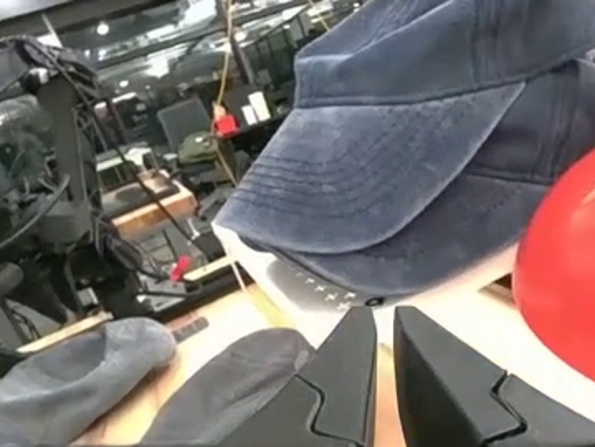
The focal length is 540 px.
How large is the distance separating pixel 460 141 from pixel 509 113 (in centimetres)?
3.0

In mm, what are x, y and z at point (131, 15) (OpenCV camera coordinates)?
(-1218, -1533, 4143)

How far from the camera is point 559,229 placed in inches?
7.79

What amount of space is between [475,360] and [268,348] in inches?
15.74

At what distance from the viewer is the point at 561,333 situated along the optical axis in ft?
0.630

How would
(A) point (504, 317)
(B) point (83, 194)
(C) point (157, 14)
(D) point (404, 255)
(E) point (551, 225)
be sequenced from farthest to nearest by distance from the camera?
(C) point (157, 14) → (B) point (83, 194) → (A) point (504, 317) → (D) point (404, 255) → (E) point (551, 225)

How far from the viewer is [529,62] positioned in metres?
0.239

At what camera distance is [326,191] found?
0.236m

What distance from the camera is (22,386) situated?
60.5 cm

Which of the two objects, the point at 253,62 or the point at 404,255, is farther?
the point at 253,62

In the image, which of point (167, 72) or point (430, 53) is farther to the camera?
point (167, 72)

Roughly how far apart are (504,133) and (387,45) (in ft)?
0.222

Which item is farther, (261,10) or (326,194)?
(261,10)

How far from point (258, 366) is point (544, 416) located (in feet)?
1.334

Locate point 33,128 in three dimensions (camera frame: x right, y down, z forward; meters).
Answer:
(-0.317, -0.114, 0.681)

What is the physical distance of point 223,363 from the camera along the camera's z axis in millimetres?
465

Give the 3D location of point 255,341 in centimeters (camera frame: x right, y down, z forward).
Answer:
(-3.6, 10.4, 47.4)

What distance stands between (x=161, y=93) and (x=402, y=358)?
439.1 centimetres

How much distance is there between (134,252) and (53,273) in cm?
13.4

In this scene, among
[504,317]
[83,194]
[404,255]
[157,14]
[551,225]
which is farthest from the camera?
[157,14]

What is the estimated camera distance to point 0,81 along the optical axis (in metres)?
0.641

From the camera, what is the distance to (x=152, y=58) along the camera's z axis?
13.793 feet

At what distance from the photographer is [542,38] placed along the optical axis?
0.767 feet
